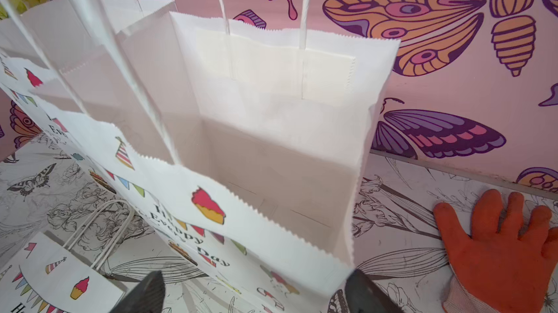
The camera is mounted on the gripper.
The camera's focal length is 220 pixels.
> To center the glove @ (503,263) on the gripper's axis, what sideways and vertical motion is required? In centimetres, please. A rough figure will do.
right by 32 / down by 15
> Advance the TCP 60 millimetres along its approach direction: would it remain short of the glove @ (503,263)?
Yes
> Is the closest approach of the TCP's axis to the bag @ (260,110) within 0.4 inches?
No
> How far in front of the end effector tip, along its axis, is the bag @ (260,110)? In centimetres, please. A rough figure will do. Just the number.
17
